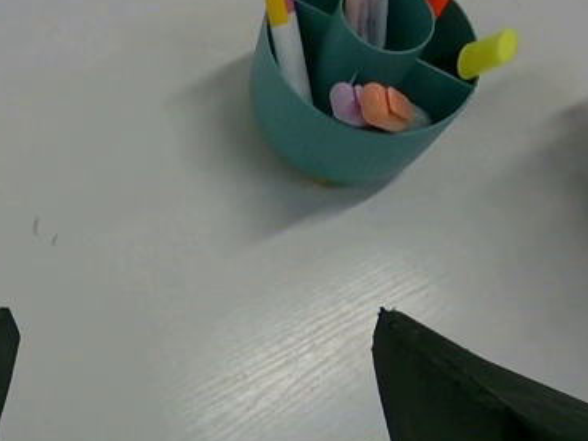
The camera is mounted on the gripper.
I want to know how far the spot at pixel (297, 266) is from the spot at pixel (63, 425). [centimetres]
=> 19.3 centimetres or so.
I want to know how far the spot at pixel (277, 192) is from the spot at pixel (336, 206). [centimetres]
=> 4.6 centimetres or so.
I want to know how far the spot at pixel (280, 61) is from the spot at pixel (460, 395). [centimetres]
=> 35.7 centimetres or so.
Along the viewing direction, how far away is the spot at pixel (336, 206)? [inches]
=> Estimated at 19.0 inches.
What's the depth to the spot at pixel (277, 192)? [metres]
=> Roughly 0.474 metres.
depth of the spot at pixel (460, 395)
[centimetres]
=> It's about 9.9 centimetres away.
